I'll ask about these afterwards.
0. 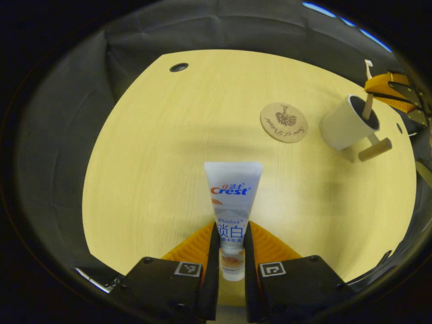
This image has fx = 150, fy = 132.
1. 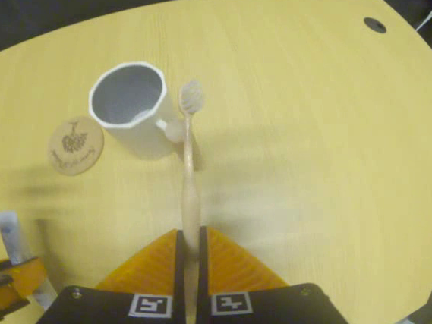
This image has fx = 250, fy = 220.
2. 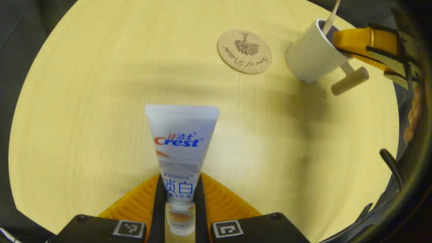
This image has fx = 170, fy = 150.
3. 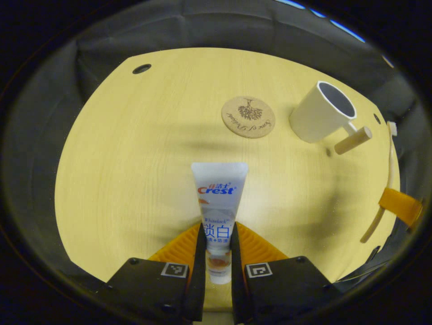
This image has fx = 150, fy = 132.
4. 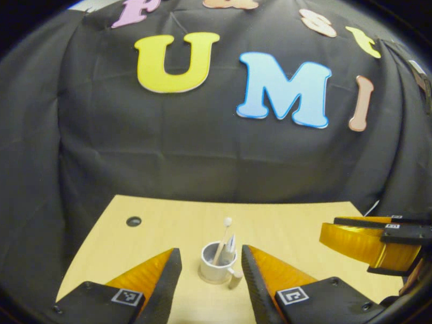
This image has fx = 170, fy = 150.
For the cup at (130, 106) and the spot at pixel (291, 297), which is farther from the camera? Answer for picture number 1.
the cup at (130, 106)
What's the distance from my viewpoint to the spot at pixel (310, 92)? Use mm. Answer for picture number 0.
218 mm
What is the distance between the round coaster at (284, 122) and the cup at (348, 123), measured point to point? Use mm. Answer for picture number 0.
108 mm
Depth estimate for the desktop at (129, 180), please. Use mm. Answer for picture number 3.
175 mm
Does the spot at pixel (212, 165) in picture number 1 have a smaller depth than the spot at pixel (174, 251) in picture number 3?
no
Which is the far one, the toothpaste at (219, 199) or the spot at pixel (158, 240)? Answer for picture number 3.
the spot at pixel (158, 240)
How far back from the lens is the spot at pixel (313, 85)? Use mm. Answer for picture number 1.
327 mm
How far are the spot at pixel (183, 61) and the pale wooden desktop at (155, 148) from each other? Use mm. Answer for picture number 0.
279 mm
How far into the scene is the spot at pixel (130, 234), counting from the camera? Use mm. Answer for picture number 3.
155 mm
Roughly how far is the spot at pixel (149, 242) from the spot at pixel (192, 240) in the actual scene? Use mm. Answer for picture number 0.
149 mm
